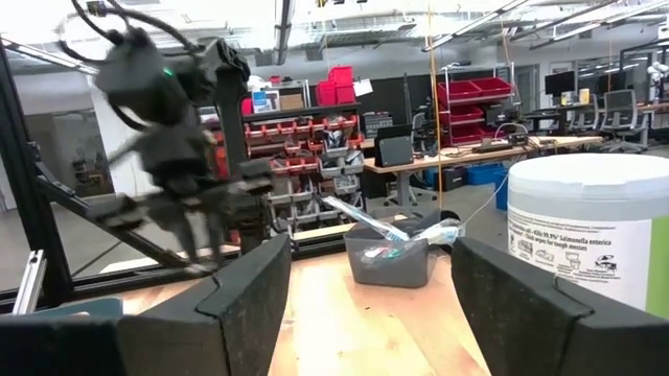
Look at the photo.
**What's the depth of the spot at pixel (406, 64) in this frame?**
5.05 metres.

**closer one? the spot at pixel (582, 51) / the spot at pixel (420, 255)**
The spot at pixel (420, 255).

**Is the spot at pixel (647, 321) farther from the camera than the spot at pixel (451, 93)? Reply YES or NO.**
NO.

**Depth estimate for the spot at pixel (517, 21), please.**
4.86 metres.

